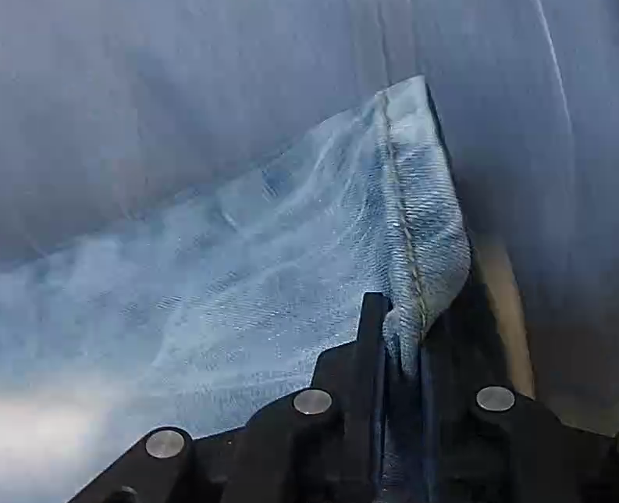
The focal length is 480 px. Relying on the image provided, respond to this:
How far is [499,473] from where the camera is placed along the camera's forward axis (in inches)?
2.71

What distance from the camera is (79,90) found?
0.711 feet

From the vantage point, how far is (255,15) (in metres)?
0.18

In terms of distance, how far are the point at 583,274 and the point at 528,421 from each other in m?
0.17

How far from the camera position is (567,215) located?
21.8 cm

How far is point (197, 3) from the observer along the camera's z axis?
185 millimetres

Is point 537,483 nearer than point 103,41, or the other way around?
point 537,483

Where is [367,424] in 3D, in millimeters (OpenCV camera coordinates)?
(9, 31, 81)

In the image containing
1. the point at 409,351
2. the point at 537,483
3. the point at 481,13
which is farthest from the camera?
the point at 481,13

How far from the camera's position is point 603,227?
21.8cm

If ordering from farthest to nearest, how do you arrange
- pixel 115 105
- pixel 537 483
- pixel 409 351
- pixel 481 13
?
pixel 115 105
pixel 481 13
pixel 409 351
pixel 537 483

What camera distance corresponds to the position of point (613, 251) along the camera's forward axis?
0.21 metres

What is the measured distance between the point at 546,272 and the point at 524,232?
23 mm

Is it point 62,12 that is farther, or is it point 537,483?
point 62,12

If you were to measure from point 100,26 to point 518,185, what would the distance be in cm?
21.7

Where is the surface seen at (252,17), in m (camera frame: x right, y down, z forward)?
(-0.027, -0.097, 0.186)

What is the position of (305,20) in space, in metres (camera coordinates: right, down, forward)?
(-0.004, -0.095, 0.184)

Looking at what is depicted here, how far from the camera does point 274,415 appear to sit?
81 mm

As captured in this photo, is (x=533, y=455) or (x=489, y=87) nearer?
(x=533, y=455)

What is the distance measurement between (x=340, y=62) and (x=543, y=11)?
90mm

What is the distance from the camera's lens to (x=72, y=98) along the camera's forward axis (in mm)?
220

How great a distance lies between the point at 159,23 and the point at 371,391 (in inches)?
7.20

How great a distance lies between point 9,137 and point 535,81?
28.2cm
